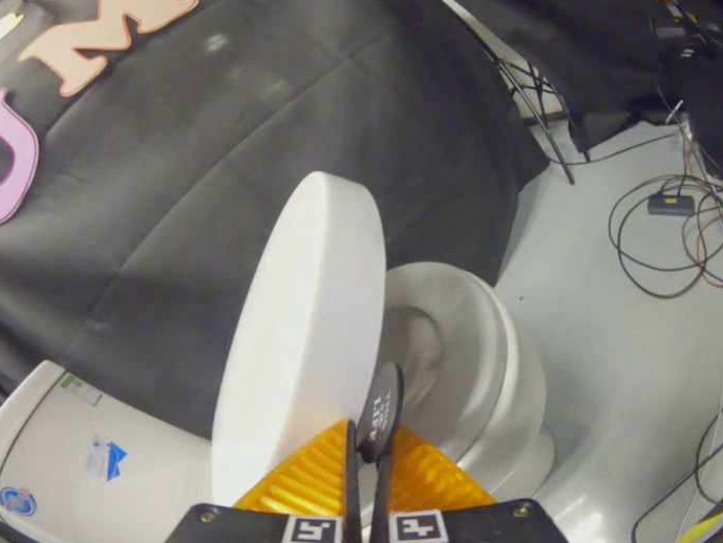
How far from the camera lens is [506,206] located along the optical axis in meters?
0.852

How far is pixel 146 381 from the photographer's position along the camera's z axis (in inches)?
25.60

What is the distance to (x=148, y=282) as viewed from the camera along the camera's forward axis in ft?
2.001

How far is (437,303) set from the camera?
319 mm

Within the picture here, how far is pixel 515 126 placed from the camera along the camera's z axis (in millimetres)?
900

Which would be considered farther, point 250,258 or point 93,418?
point 250,258

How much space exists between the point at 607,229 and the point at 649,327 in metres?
0.331

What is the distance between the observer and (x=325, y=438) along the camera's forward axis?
0.115m

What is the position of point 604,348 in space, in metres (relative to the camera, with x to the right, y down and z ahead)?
(0.462, 0.158, 0.519)

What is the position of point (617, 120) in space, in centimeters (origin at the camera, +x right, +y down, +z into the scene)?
(82.6, -58.6, 78.1)

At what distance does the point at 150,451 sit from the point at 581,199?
1156 mm

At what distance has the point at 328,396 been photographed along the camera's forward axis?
129 millimetres

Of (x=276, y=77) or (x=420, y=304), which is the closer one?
(x=420, y=304)

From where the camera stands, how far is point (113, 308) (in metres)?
0.597

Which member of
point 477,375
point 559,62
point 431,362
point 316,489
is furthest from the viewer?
point 559,62

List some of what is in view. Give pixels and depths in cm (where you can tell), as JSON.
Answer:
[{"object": "toilet lid", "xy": [303, 331]}, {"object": "bowl", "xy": [467, 361], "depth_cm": 25.1}, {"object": "tank", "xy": [72, 457]}, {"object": "small square black-and-white marker", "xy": [312, 530], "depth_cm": 5.7}]

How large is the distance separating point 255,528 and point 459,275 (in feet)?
0.952

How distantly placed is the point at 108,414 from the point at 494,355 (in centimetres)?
49.7
